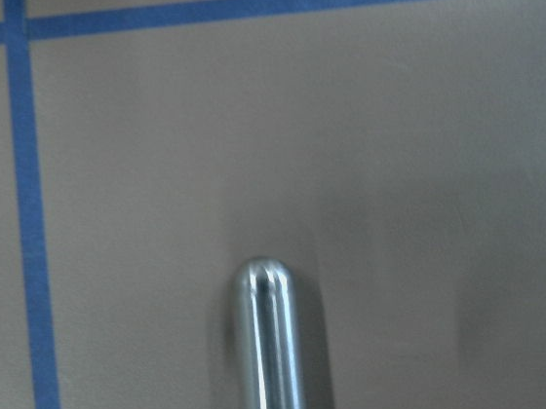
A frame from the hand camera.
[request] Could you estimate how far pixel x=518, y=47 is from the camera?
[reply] ~194 mm
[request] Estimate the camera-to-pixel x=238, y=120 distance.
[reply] ~186 mm
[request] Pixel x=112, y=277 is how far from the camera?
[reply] ~180 mm
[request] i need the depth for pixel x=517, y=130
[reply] ~192 mm
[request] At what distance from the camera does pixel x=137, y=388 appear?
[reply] ~179 mm
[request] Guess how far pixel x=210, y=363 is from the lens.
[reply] ~181 mm
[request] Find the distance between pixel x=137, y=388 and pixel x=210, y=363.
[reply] ~30 mm
